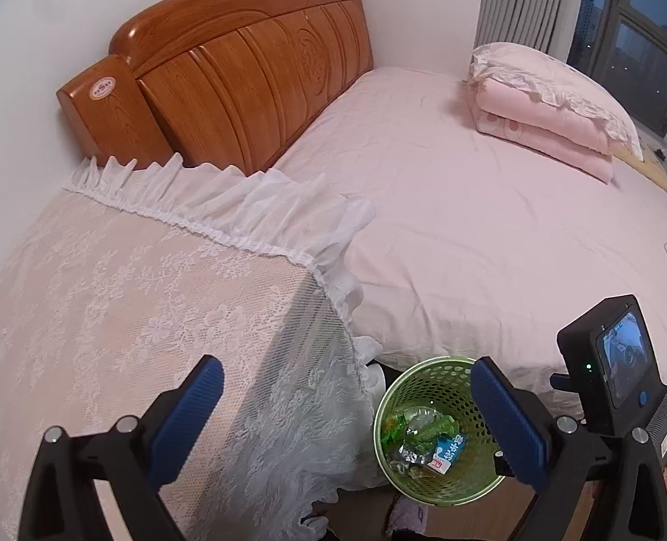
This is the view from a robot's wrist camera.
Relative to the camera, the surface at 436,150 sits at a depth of 89.8 cm.
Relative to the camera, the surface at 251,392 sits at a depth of 20.5 cm.
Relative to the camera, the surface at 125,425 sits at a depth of 6.3 cm.
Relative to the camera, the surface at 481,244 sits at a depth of 66.5 cm.
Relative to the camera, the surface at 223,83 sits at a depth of 58.7 cm.
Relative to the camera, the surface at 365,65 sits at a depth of 130.6 cm.
